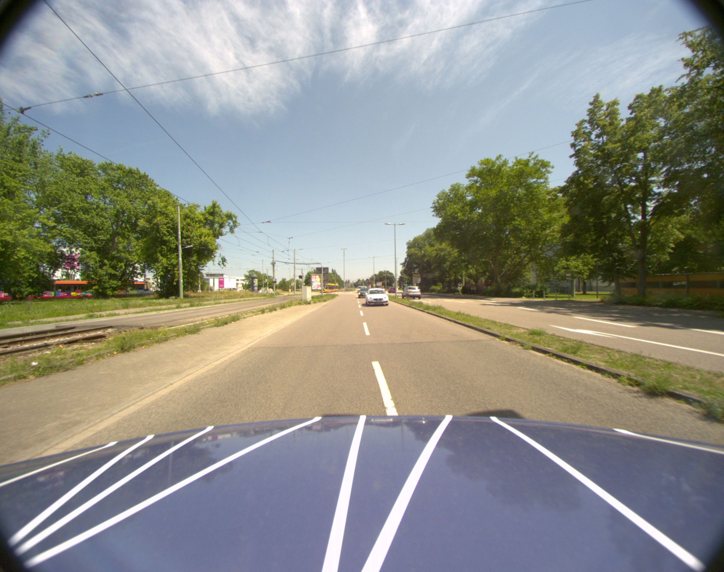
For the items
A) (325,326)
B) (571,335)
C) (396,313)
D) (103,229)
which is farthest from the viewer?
(103,229)

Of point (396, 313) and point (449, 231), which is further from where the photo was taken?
point (449, 231)

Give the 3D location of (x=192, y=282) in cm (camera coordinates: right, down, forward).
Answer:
(-2179, -76, 3241)

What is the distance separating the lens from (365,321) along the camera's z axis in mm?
12503

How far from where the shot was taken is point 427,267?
6515 centimetres

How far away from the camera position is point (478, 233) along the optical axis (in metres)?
36.8

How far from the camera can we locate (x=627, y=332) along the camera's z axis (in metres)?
8.88

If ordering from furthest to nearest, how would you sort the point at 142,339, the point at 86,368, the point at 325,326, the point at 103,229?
the point at 103,229 > the point at 325,326 > the point at 142,339 > the point at 86,368

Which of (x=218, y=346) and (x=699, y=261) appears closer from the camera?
(x=218, y=346)

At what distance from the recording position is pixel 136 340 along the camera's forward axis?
690 cm

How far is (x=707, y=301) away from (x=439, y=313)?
1515cm

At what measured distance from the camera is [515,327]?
9.84 meters

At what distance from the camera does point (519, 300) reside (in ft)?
95.4

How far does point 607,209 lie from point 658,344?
15649mm

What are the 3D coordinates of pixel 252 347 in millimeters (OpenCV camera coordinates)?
(-3228, 1719, 7410)

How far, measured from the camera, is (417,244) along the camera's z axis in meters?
66.4

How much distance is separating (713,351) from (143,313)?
24279 millimetres

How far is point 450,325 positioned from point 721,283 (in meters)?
23.1

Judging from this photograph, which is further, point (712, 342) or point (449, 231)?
point (449, 231)

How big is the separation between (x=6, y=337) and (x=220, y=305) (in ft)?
46.4

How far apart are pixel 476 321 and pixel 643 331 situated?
18.1 ft

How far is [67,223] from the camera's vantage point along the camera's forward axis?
1326 inches

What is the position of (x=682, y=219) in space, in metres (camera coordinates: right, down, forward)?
(19.68, -4.24, 15.67)
